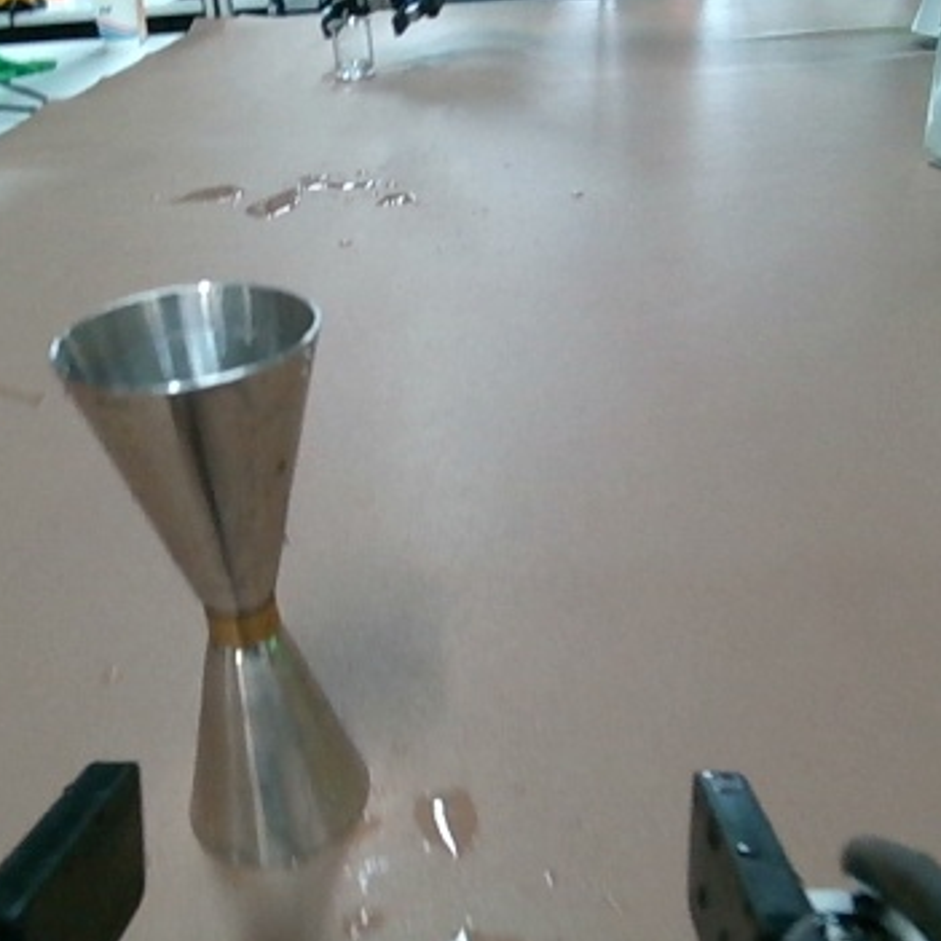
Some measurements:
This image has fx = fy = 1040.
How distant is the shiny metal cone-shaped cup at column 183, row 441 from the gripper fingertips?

7.4 centimetres

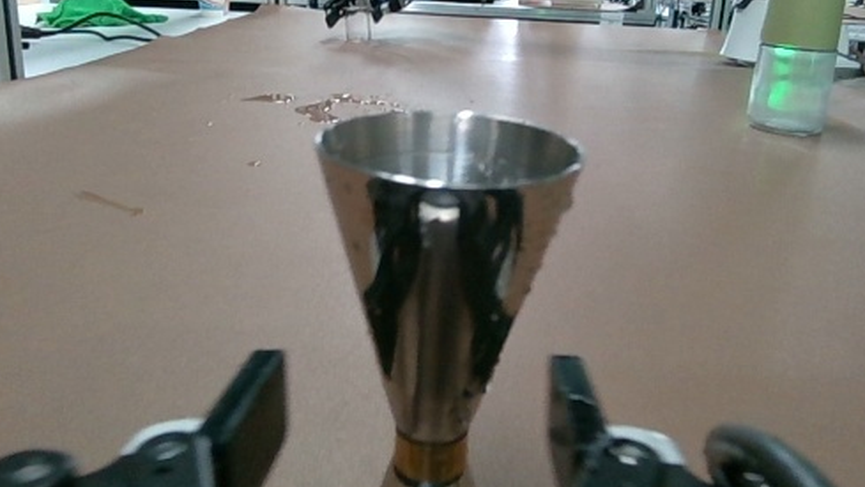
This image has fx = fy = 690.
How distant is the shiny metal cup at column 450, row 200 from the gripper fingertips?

8.3 centimetres

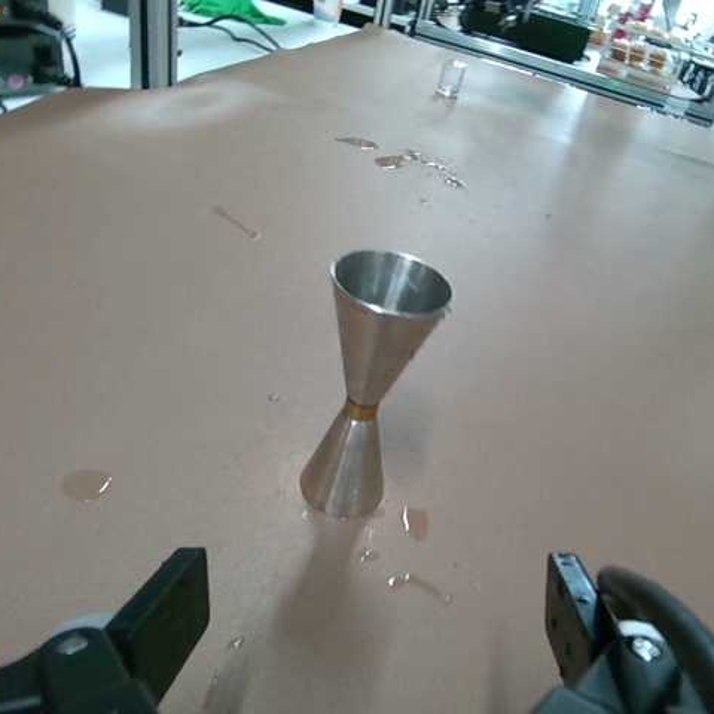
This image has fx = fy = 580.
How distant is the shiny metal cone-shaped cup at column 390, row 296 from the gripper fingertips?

11.4 centimetres

